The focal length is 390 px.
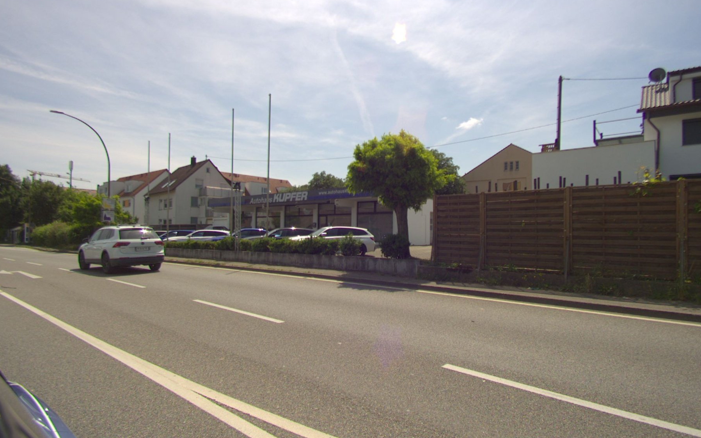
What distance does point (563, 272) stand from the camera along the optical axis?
27.2 feet

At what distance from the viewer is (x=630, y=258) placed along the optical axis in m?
7.52

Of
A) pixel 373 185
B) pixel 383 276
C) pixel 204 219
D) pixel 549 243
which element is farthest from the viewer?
pixel 204 219

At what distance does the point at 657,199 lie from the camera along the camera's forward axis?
7.28 metres

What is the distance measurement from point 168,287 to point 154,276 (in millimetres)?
2956

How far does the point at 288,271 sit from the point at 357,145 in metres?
4.50

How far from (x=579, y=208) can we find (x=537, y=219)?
2.83ft

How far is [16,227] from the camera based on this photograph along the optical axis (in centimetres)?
6467

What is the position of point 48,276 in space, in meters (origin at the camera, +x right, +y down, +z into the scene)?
(-10.38, 1.93, 13.46)

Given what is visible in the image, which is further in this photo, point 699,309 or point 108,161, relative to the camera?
point 108,161

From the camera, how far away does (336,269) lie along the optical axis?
42.6ft

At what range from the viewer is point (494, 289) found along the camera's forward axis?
8.28 meters

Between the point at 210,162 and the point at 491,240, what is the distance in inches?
2126

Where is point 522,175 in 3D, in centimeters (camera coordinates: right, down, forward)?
(2352, -575, 5310)

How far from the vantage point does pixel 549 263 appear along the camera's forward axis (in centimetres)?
851

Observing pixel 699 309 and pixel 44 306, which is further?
pixel 44 306

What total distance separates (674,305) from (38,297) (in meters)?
12.7

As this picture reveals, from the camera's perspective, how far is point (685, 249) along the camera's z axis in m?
6.98

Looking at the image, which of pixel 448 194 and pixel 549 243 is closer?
pixel 549 243

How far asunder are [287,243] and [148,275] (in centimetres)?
492

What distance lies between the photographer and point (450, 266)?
9.95 meters

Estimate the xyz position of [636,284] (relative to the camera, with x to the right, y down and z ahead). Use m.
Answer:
(5.37, 1.19, 7.25)

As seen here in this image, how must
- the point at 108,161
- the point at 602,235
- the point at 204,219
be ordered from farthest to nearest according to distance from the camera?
the point at 204,219 > the point at 108,161 > the point at 602,235
